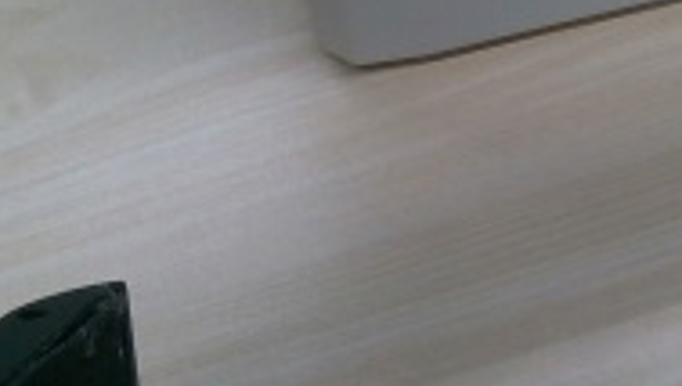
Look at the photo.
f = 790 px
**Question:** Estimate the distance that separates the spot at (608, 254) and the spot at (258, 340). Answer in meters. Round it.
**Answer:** ~0.09 meters.

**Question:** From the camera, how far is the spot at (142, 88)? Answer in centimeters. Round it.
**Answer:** ~22 centimeters.

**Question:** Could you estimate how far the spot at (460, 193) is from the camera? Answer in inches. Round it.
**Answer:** ~8 inches.

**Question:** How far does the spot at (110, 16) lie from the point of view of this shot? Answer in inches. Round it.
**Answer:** ~9 inches.

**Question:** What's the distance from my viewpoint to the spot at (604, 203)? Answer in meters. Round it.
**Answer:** ~0.20 meters.

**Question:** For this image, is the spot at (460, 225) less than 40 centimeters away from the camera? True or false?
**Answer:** True.

